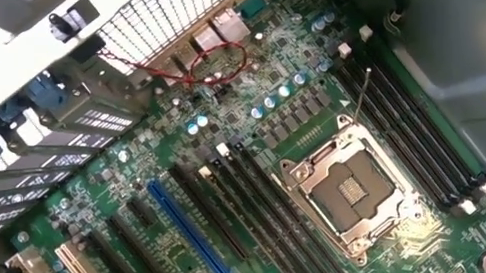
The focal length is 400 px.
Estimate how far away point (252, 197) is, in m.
0.301
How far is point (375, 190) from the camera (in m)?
0.301
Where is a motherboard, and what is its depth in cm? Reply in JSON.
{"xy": [254, 183], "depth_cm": 29.6}
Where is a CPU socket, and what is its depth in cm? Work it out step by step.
Location: (352, 189)
Endpoints: (318, 150), (386, 232)
Size in pixels = √((386 − 318)² + (232 − 150)²) = 107 px
True size ≈ 8.1 cm
Distance from the camera = focal length × true size / size in pixels = 400 × 8.1 / 107 = 30.3 cm
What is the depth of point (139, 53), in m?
0.247
